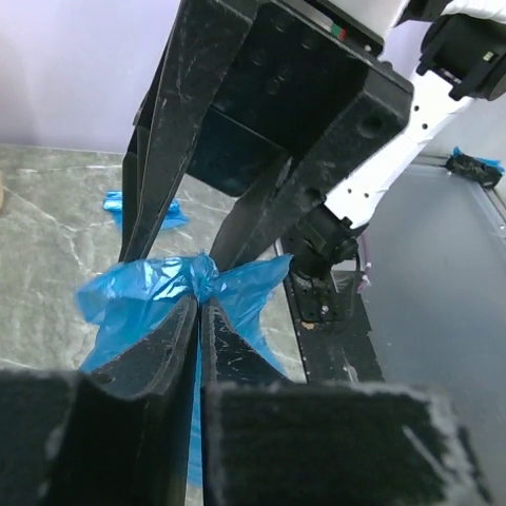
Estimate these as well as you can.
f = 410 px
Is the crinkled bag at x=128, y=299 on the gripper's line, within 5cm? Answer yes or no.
yes
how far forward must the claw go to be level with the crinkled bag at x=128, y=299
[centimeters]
1.0
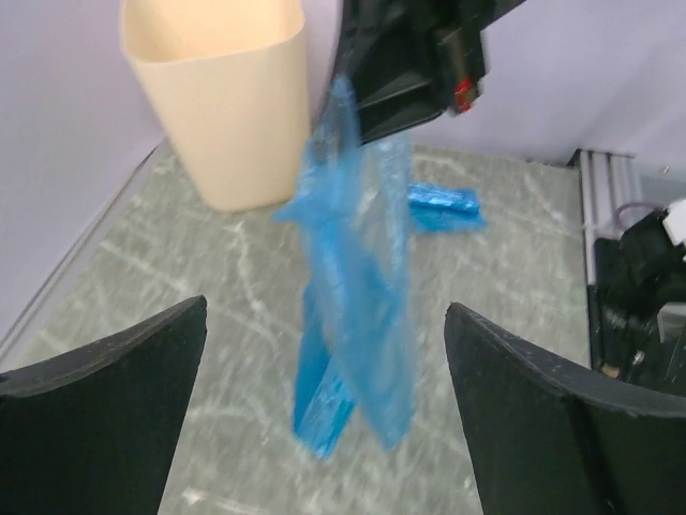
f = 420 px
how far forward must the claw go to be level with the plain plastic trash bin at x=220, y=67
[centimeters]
36.0
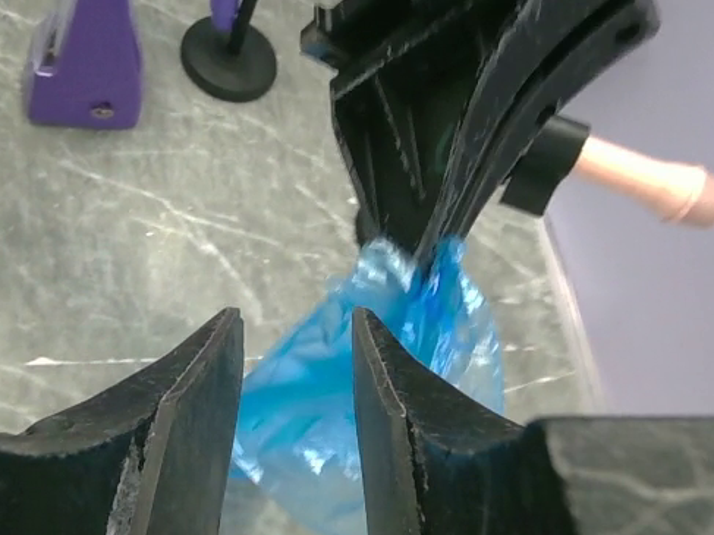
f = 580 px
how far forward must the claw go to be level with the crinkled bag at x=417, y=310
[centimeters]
2.5
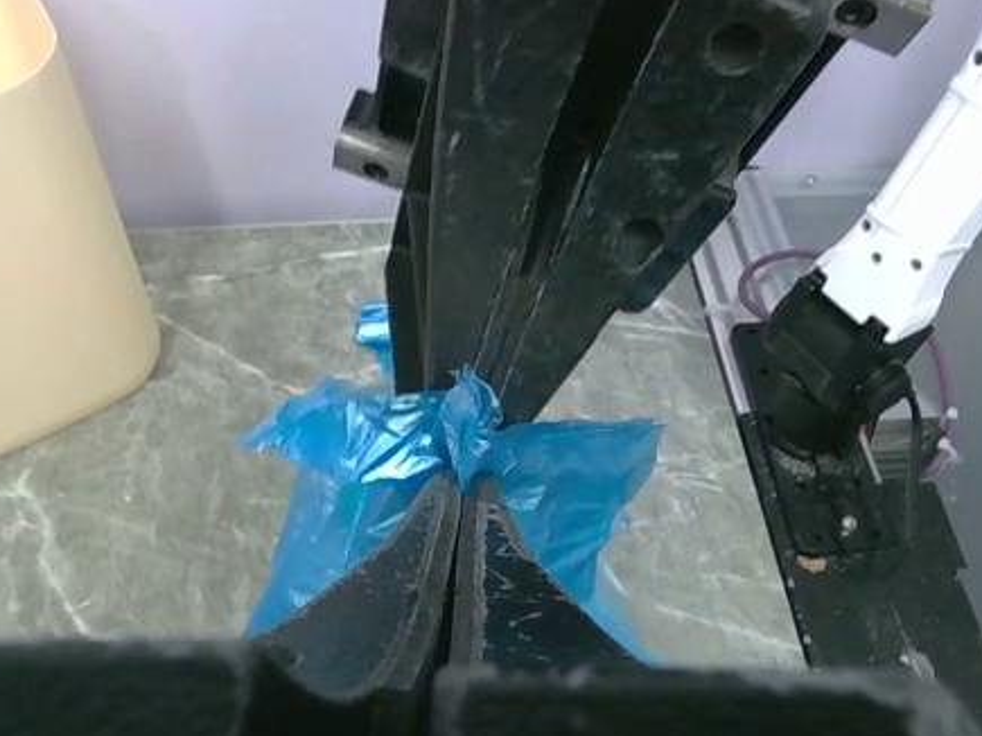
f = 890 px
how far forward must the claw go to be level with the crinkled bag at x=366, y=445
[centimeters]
1.4
